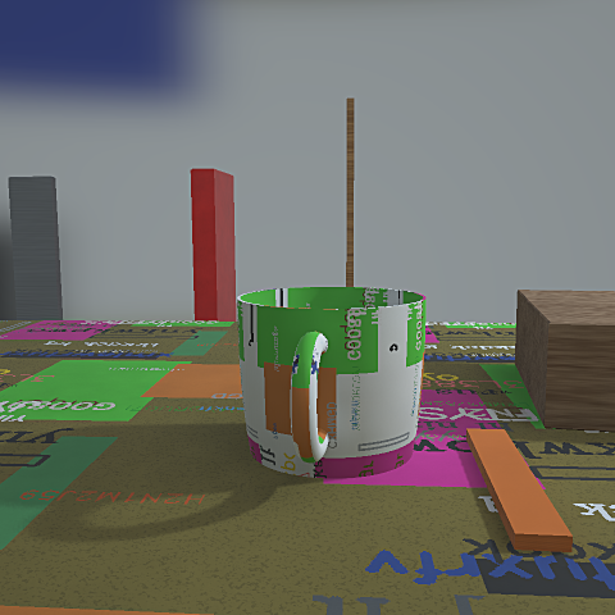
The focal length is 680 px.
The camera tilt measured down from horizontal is 8 degrees.
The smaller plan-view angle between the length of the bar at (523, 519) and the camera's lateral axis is 85 degrees.
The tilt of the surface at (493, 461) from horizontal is 0 degrees.
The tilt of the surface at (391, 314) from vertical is 0 degrees.
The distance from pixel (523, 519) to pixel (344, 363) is 4 inches.
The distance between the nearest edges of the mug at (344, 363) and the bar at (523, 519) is 1 inch.
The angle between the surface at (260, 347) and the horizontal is 89 degrees.
